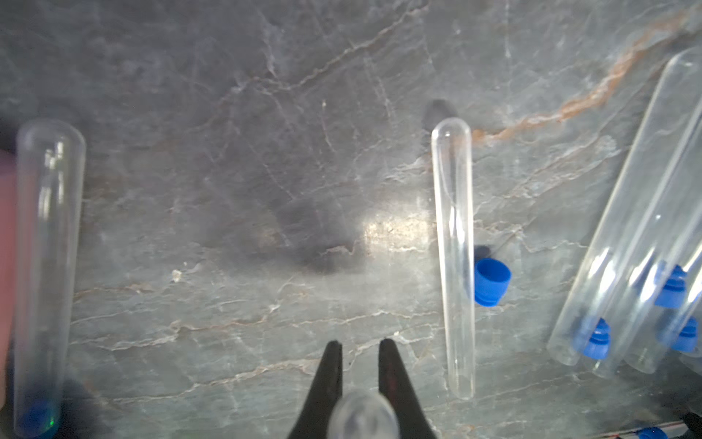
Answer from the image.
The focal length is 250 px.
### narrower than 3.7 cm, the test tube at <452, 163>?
Yes.

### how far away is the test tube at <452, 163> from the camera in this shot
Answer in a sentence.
Looking through the camera, the test tube at <452, 163> is about 9.7 cm away.

